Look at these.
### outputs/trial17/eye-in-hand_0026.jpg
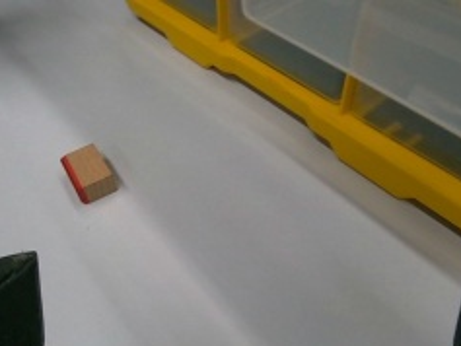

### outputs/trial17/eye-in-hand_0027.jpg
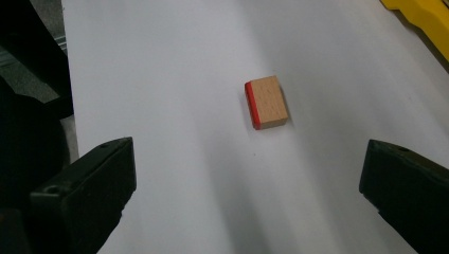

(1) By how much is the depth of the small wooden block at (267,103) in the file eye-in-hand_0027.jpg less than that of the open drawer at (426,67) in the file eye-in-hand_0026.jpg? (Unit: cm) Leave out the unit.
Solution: 3.3
